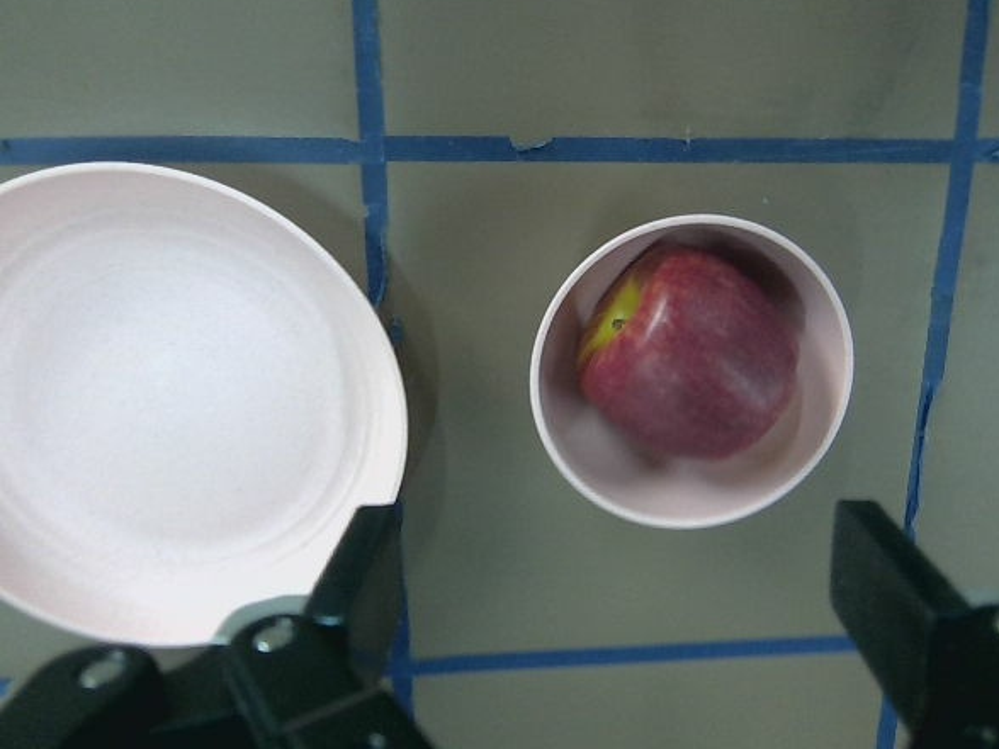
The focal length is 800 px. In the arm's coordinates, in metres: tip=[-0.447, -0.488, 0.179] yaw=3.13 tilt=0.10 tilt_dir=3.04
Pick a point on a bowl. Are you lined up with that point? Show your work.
Bowl: at (663, 493)
Spot straight below the gripper: (557, 361)
Offset right in the image ≈ 0.041 m
Offset up in the image ≈ -0.057 m
Image right, in the arm's axes = (cos(yaw), sin(yaw)) = (cos(3.13), sin(3.13)) = (-1.000, 0.012)
Image up, in the arm's axes = (-sin(yaw), cos(yaw)) = (-0.012, -1.000)
Move = offset right · image right + offset up · image up = 0.041 · (-1.000, 0.012) + (-0.057) · (-0.012, -1.000) = (-0.040, 0.057) m
Goal = tip + move = (-0.447, -0.488) + (-0.040, 0.057) = (-0.487, -0.431) m
Length of the move = √((-0.040)² + 0.057²) = 0.070 m
Lined up (within 0.02 m)? 0.070 ≥ 0.02, so no
